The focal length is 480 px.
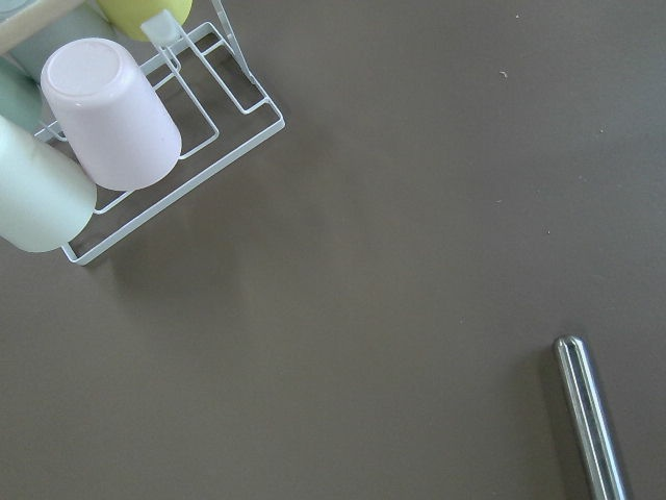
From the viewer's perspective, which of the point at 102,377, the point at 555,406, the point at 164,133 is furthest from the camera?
the point at 102,377

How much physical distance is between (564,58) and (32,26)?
431 mm

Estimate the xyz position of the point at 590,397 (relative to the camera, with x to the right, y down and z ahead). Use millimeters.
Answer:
(198, 111, 371)

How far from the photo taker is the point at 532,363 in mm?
394

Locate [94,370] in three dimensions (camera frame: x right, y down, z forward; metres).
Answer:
(-0.205, 0.101, 0.415)

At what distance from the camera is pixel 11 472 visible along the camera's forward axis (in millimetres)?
401

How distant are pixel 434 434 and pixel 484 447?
0.04m

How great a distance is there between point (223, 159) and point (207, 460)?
258mm

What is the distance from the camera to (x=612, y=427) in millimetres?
380

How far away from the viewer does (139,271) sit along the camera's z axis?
0.43 meters

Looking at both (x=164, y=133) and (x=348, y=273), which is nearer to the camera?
(x=164, y=133)

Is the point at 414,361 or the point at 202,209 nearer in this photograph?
the point at 414,361

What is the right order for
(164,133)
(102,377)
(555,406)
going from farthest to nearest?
1. (102,377)
2. (555,406)
3. (164,133)

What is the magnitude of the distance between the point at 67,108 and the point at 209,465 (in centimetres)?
28.4

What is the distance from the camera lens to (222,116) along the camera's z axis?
0.46 meters

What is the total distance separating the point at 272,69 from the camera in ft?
1.53

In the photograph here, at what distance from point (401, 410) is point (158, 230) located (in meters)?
0.26

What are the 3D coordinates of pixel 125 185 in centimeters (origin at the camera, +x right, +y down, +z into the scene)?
(-15.0, -4.8, 35.0)

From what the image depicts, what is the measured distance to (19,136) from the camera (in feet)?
1.00

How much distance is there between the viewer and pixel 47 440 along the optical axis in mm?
404

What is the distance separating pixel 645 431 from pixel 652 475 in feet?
0.11

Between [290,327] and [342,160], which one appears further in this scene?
[342,160]

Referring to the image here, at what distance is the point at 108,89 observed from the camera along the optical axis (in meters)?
0.29
